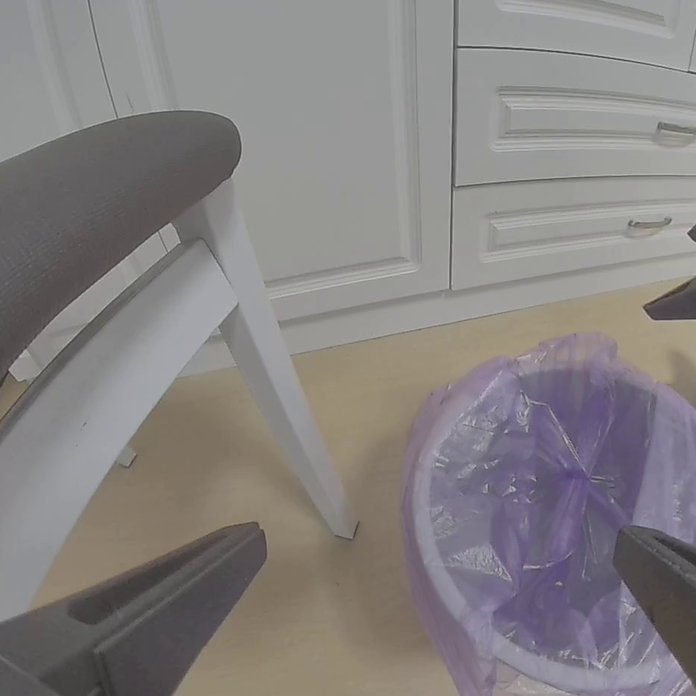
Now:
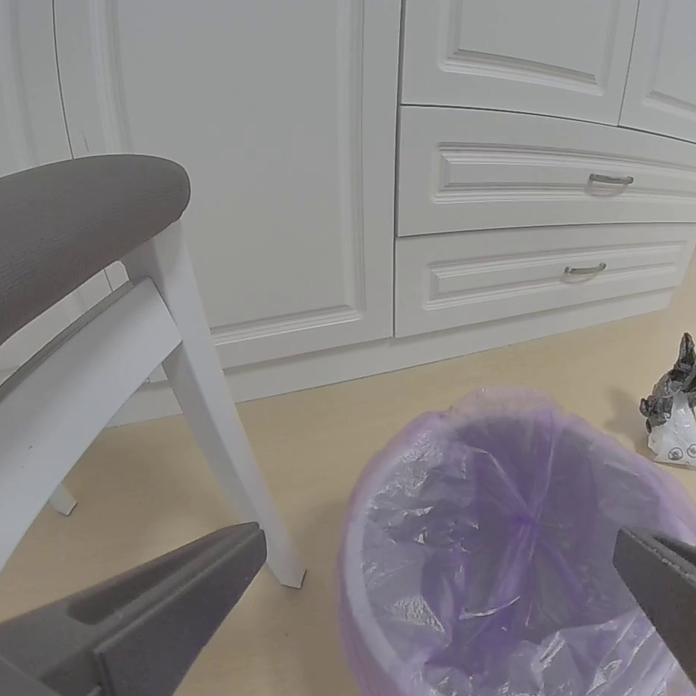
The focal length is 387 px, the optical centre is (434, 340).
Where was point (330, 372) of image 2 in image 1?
[386, 325]
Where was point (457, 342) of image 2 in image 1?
[515, 295]
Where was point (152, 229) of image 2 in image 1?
[201, 191]
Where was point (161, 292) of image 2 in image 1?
[215, 253]
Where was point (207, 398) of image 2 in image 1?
[265, 359]
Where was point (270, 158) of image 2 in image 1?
[322, 108]
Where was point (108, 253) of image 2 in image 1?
[155, 219]
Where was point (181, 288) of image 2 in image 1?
[235, 248]
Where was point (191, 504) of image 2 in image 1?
[249, 455]
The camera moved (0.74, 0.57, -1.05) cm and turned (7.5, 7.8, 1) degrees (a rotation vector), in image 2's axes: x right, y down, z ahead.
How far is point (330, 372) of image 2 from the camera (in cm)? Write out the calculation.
Match in image 1: (386, 325)
Lens distortion: small
With the camera's turn undone = (386, 325) rotated by (-7.5, -7.8, -1) degrees = (331, 377)
Shift in y = 377 − 372 = 5 px, too small to triangulate
Depth ≈ 65.5 cm
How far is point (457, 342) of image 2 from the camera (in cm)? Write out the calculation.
Match in image 1: (515, 295)
Lens distortion: small
With the camera's turn undone = (515, 295) rotated by (-7.5, -7.8, -1) degrees = (460, 345)
Shift in x = 460 − 457 = 3 px, too small to triangulate
Depth ≈ 73.3 cm
